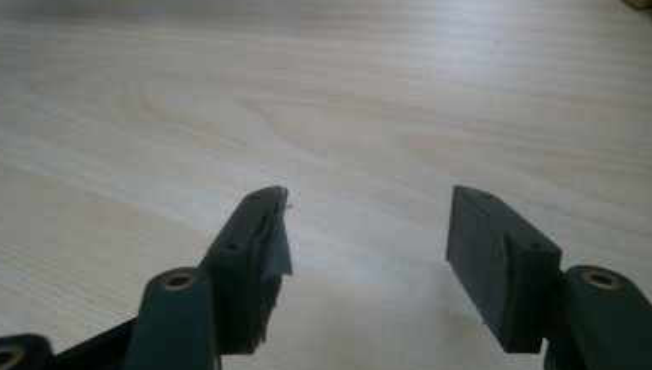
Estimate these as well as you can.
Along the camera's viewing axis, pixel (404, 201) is 0.143 m out.
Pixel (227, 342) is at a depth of 0.070 m.
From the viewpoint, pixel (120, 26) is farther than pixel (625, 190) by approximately 0.125 m.
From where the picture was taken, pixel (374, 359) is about 0.119 m away.
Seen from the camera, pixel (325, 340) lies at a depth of 0.125 m.
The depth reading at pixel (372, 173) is 0.152 m.
